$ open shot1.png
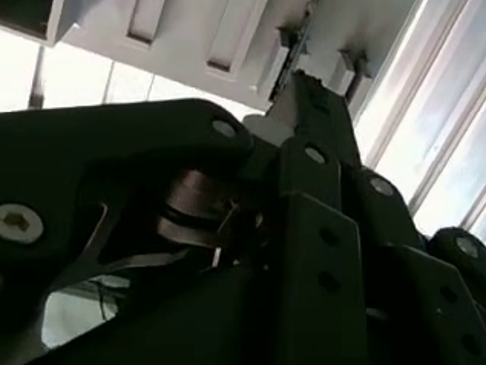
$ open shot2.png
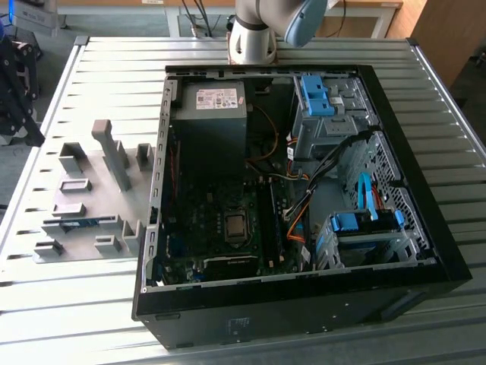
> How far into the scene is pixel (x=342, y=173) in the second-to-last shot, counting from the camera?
132 mm.
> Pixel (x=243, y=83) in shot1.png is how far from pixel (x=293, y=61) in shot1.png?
41 mm.
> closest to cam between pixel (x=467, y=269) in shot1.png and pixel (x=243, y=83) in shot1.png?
Pixel (x=467, y=269) in shot1.png.
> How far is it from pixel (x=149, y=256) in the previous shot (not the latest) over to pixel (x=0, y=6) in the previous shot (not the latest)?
225 mm.
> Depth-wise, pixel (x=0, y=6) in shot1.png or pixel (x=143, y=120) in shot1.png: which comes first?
Pixel (x=143, y=120) in shot1.png.
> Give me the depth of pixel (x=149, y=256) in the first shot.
112 mm.
